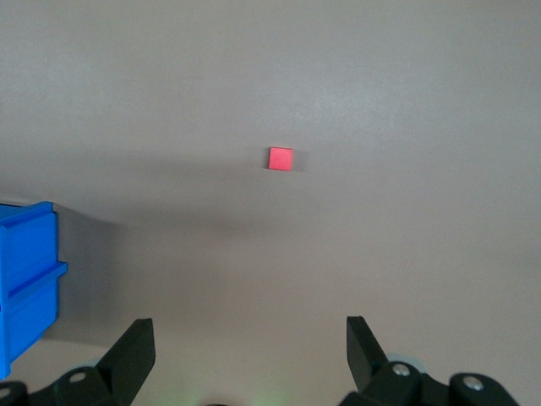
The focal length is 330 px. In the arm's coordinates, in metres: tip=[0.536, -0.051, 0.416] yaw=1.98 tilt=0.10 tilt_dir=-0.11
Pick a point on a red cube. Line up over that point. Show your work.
Red cube: at (281, 157)
Going straight down, the gripper lands at: (276, 188)
Error right in the image: about 0.009 m
Error up in the image: about 0.056 m
Image right, in the arm's axes = (cos(yaw), sin(yaw)) = (cos(1.98), sin(1.98)) = (-0.398, 0.917)
Image up, in the arm's axes = (-sin(yaw), cos(yaw)) = (-0.917, -0.398)
Move = error right * image right + error up * image up = 0.009 * (-0.398, 0.917) + 0.056 * (-0.917, -0.398) = (-0.055, -0.014) m
Goal = tip + move = (0.536, -0.051) + (-0.055, -0.014) = (0.481, -0.065) m
Distance to move = sqrt((-0.055)^2 + (-0.014)^2) = 0.057 m
Lined up already (within 0.02 m)? 0.057 >= 0.02, so no
